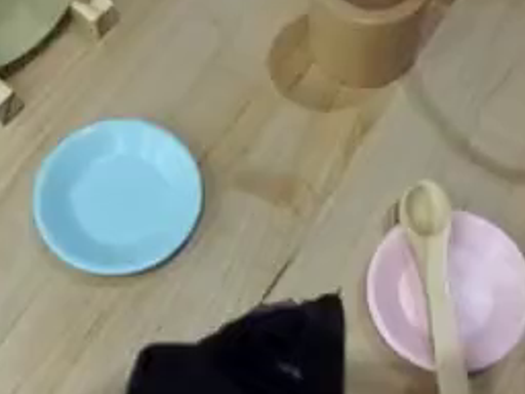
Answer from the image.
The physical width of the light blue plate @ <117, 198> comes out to 7.9 centimetres.
